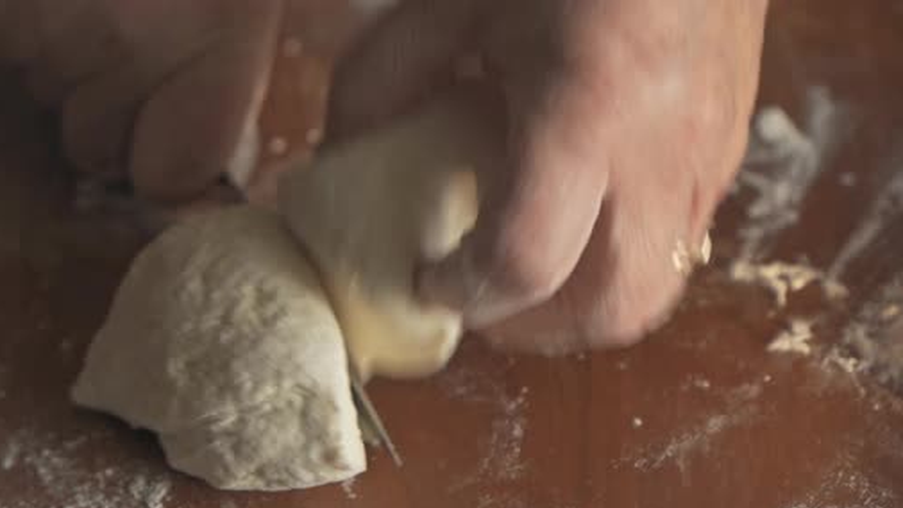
The knife blade located at 372,419 sits 513 mm from the camera.
Pixel 163,462 appears at a camera distance of 514 mm.
The camera is separated from pixel 869,397 by 532 mm.
The range from the camera to pixel 90,464 is 514 mm.
